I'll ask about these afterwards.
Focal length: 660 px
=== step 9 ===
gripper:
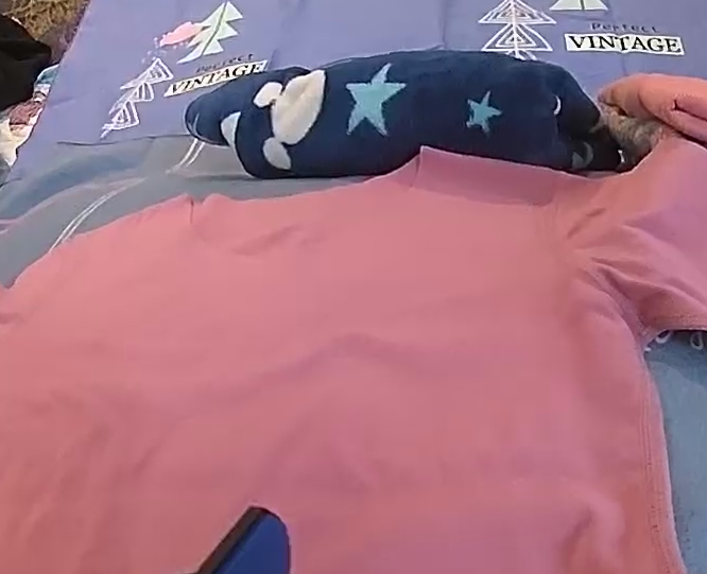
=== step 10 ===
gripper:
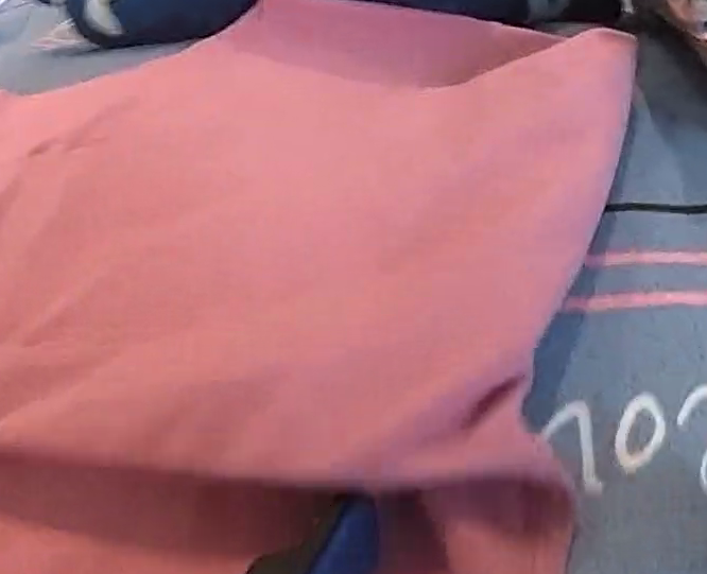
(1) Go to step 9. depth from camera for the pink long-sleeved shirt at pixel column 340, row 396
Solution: 292 millimeters
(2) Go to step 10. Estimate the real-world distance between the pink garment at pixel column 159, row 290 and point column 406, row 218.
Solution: 65 millimeters
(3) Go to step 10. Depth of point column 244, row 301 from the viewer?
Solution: 153 millimeters
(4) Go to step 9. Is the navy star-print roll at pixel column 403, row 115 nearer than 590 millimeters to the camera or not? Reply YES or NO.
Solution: YES
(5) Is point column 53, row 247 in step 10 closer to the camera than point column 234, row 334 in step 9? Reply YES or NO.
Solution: YES
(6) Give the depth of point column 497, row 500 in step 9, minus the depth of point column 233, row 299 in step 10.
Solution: 74 millimeters
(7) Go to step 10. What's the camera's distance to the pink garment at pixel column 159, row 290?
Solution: 163 millimeters
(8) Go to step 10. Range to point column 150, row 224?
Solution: 184 millimeters
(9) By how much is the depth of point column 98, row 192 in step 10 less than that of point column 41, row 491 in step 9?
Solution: 72 millimeters
